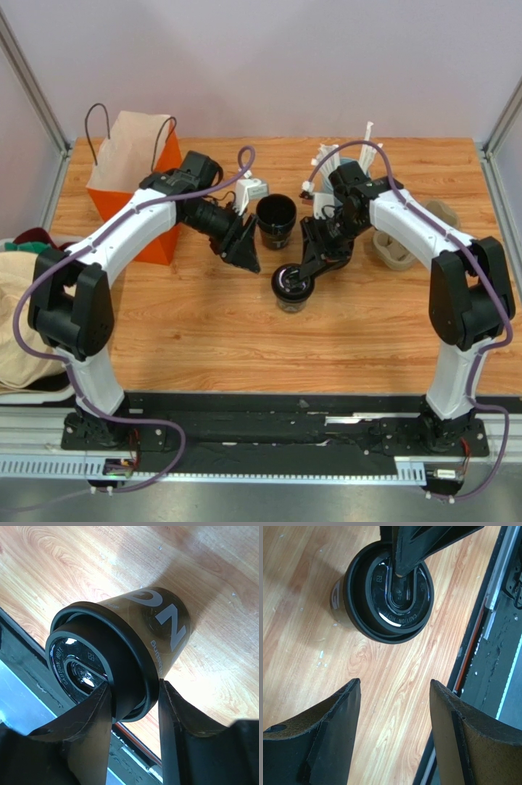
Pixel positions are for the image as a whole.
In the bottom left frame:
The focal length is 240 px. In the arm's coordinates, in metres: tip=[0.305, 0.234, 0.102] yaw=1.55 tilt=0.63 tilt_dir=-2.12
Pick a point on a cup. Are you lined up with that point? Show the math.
Cup: at (153, 631)
Spot straight below the gripper: (133, 685)
Error right in the image: about 0.000 m
Error up in the image: about 0.028 m
Image right, in the arm's axes = (cos(yaw), sin(yaw)) = (cos(1.55), sin(1.55)) = (0.021, 1.000)
Image up, in the arm's axes = (-sin(yaw), cos(yaw)) = (-1.000, 0.021)
Move = error right * image right + error up * image up = 0.000 * (0.021, 1.000) + 0.028 * (-1.000, 0.021) = (-0.028, 0.001) m
Goal = tip + move = (0.305, 0.234) + (-0.028, 0.001) = (0.277, 0.235) m
Length of the move = sqrt((-0.028)^2 + 0.001^2) = 0.028 m
Lined up (within 0.02 m)? 0.028 >= 0.02, so no
